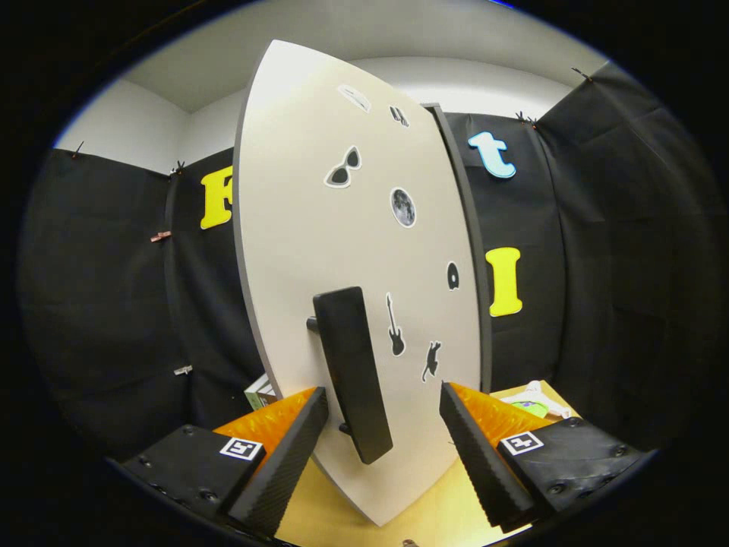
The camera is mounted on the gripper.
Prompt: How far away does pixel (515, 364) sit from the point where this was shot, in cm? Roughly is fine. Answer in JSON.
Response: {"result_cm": 83}

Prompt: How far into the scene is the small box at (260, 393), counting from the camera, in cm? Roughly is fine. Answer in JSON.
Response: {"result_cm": 53}

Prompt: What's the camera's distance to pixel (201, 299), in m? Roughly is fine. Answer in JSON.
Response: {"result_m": 0.83}

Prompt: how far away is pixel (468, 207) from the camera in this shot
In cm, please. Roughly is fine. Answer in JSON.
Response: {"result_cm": 37}

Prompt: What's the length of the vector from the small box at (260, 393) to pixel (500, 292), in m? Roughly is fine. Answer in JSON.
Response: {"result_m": 0.87}

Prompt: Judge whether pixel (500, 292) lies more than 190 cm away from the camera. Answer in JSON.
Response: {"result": false}

